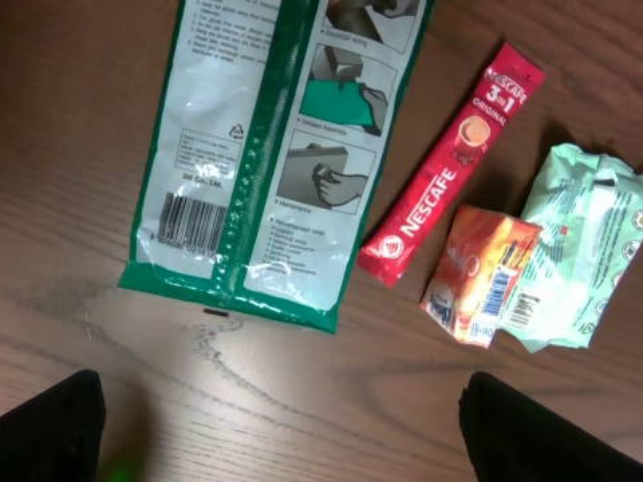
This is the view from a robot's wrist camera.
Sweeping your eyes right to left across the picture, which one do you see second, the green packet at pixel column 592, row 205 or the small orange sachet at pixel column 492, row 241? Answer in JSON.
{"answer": "the small orange sachet"}
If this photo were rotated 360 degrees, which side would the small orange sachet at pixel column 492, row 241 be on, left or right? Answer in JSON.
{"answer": "right"}
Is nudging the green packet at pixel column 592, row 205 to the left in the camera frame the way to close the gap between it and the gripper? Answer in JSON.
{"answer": "yes"}
